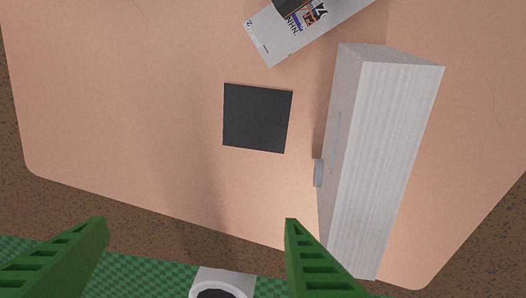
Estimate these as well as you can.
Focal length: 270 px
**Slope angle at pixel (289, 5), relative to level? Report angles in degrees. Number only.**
74

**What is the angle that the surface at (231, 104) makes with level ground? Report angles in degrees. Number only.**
0

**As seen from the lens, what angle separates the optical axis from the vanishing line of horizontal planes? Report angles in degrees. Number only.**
63

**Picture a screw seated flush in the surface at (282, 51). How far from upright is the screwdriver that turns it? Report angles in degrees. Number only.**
0

